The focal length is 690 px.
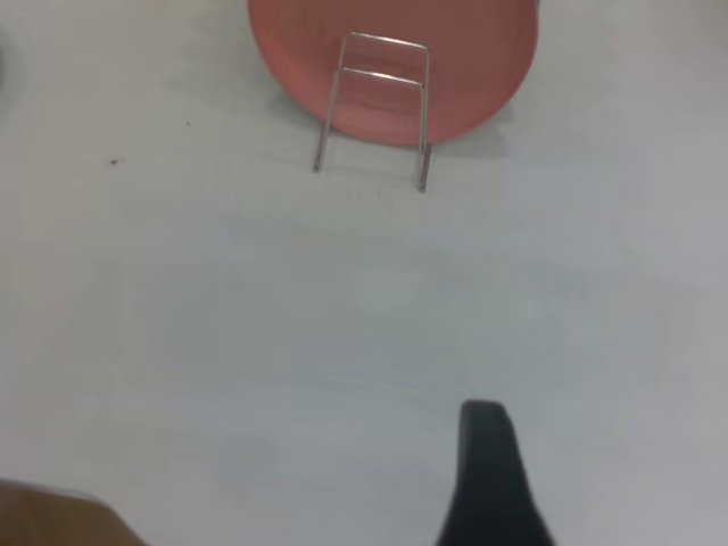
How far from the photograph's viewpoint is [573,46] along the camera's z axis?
635mm

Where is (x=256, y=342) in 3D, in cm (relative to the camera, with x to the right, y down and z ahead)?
(-6.8, 4.3, 46.5)

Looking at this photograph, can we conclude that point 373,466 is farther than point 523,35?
No

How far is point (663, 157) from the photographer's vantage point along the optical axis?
57.1 cm

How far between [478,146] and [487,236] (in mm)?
89

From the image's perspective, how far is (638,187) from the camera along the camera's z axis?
55.3 cm

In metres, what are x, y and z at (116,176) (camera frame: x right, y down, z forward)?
(-0.184, -0.078, 0.531)

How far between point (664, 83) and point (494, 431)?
1.954ft

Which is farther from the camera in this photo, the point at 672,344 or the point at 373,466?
the point at 672,344

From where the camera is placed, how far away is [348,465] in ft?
1.397

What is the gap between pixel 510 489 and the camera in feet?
0.313

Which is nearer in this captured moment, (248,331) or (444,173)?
(248,331)

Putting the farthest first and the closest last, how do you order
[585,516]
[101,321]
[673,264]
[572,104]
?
[572,104] → [673,264] → [101,321] → [585,516]

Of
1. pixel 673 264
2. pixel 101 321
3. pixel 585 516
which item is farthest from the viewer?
pixel 673 264

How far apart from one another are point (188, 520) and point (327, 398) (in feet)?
0.358

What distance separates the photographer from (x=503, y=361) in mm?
468

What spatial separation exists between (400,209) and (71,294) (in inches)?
9.58

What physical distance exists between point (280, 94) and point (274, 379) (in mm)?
258

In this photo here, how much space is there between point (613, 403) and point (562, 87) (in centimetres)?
29.1

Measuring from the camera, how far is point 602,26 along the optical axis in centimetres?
65.1

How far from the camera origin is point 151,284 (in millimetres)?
484

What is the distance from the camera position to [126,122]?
0.560m

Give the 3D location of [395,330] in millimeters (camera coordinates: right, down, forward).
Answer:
(26, 36, 476)
